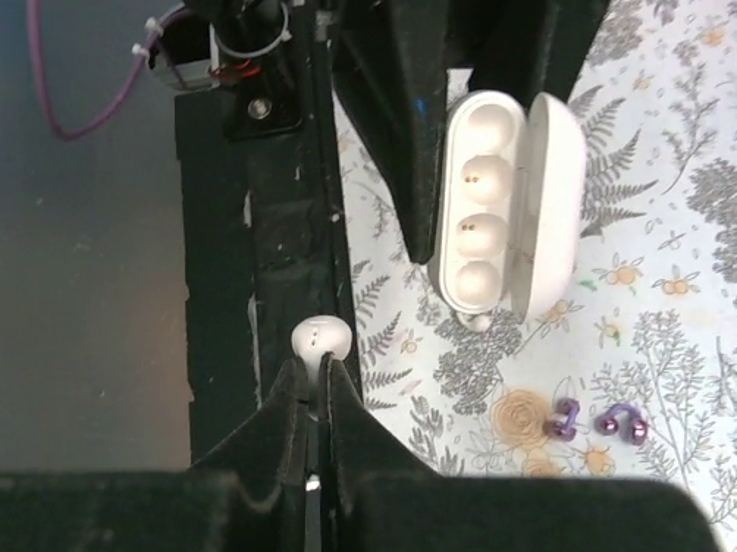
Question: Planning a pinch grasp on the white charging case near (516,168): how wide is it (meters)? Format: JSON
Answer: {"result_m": 0.039}

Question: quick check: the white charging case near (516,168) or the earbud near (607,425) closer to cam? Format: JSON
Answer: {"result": "white charging case"}

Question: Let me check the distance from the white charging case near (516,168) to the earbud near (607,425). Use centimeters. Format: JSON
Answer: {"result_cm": 27.8}

